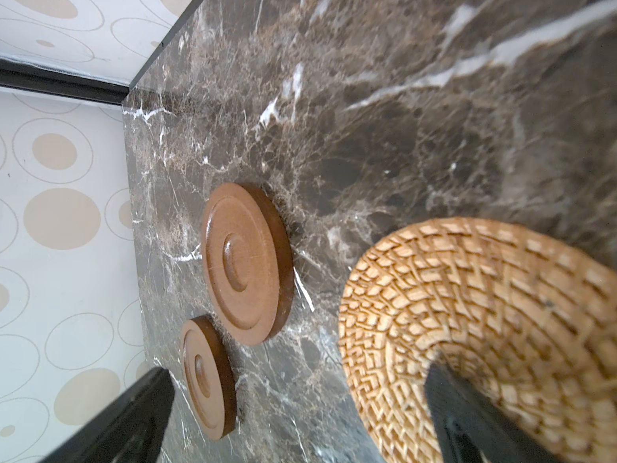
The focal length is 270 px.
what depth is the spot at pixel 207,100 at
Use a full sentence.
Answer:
The spot at pixel 207,100 lies at roughly 21.6 centimetres from the camera.
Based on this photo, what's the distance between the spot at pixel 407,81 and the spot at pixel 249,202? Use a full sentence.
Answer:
The distance separating the spot at pixel 407,81 and the spot at pixel 249,202 is roughly 10.4 centimetres.
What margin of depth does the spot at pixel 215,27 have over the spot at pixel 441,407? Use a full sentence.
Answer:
The range offset of the spot at pixel 215,27 beyond the spot at pixel 441,407 is 10.8 centimetres.
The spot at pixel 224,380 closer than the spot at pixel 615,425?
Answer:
No
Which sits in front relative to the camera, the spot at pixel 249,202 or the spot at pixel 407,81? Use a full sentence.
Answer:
From the camera's viewpoint, the closer of the spot at pixel 249,202 and the spot at pixel 407,81 is the spot at pixel 407,81.
